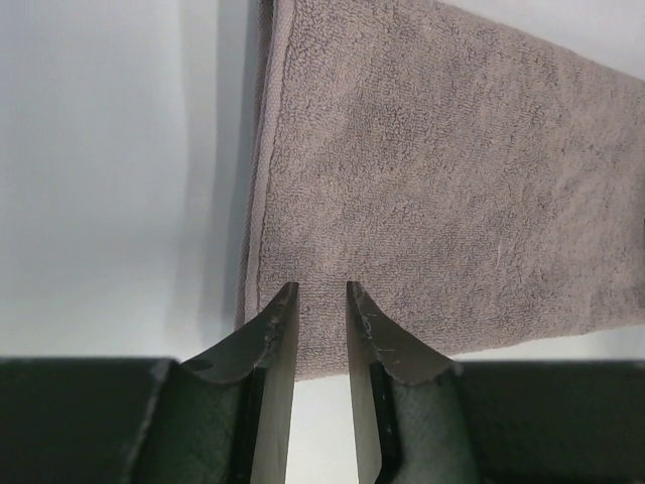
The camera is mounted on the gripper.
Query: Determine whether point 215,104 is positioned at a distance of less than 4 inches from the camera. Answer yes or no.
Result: no
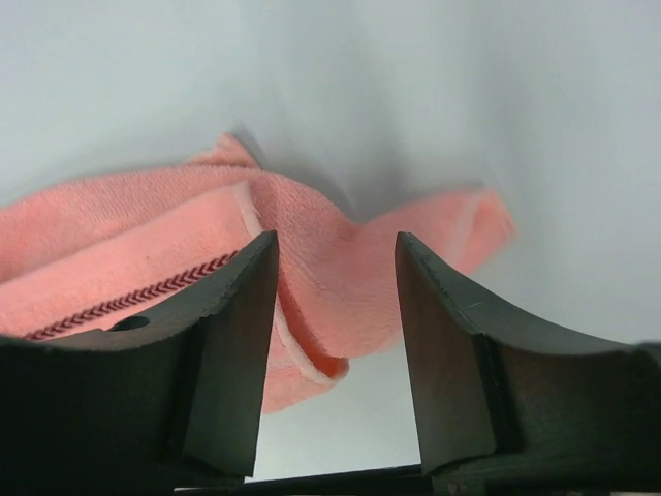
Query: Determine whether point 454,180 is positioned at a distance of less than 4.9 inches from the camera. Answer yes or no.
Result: no
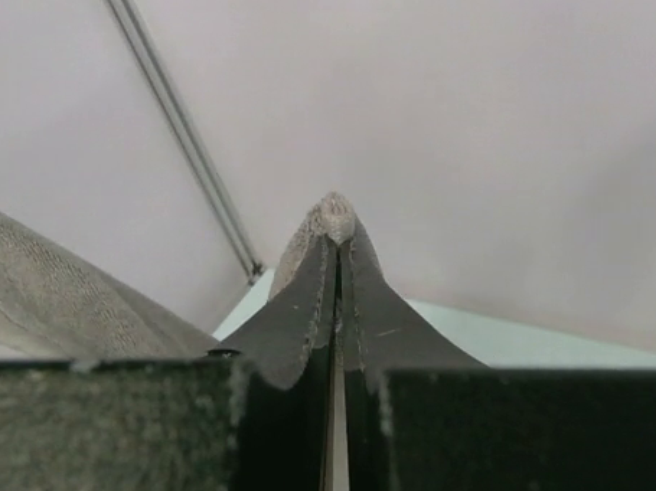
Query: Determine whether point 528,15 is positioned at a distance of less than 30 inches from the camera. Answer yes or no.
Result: yes
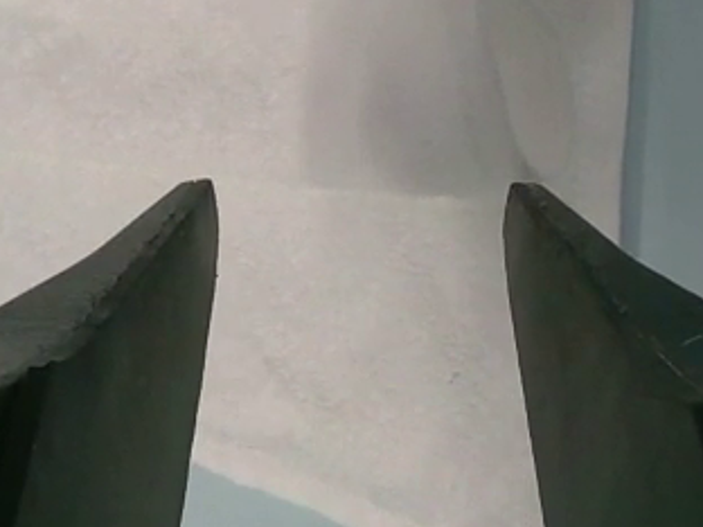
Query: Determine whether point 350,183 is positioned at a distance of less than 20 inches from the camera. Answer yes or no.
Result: yes
